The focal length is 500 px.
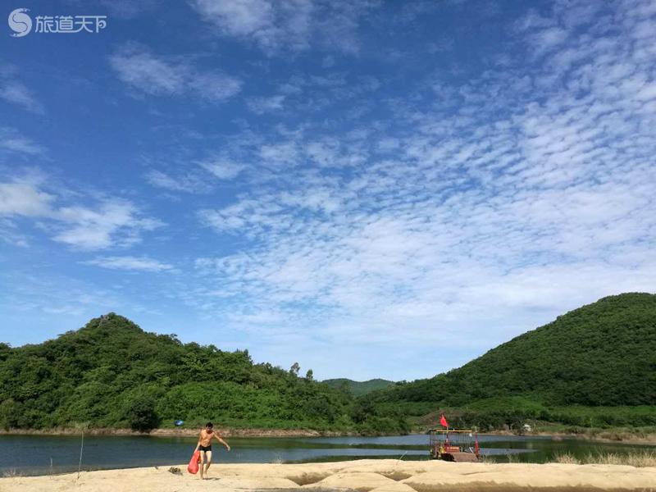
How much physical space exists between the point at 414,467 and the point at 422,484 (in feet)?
30.0

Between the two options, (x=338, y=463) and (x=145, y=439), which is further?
(x=145, y=439)

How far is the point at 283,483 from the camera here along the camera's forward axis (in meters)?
24.8

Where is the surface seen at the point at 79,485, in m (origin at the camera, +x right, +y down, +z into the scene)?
(-10.68, 10.32, 21.66)

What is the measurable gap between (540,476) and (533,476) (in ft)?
1.24

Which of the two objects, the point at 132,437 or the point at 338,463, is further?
the point at 132,437

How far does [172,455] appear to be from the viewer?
163ft

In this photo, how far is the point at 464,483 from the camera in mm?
24812

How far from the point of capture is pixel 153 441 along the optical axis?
70.5m

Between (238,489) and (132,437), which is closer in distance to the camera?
(238,489)

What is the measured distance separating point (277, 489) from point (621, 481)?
55.1 feet

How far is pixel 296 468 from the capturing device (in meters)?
31.3

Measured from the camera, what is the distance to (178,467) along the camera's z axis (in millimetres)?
29281

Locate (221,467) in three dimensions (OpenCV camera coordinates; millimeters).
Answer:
(-6638, 13865, 31453)

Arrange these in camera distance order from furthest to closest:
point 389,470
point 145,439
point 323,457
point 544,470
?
point 145,439 → point 323,457 → point 389,470 → point 544,470

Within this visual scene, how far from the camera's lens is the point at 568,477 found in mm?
25266

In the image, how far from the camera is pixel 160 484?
2197 centimetres

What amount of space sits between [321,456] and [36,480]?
33.8 m

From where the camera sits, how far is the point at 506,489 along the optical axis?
79.5ft

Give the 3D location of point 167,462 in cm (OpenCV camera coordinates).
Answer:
(-1330, 1800, 4175)

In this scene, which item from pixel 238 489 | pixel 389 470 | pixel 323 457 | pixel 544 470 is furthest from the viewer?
pixel 323 457

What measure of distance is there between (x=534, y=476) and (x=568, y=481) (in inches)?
62.3

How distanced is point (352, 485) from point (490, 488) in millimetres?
6749
